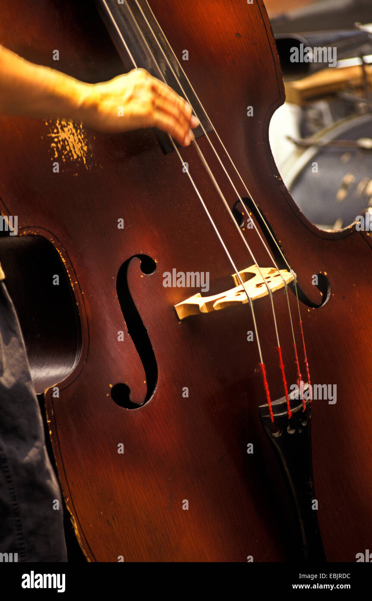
How long is the f-hole seen at x=135, y=335 in reality? about 19.0 centimetres
What size is the bass bridge along its longest edge? about 15.5 centimetres
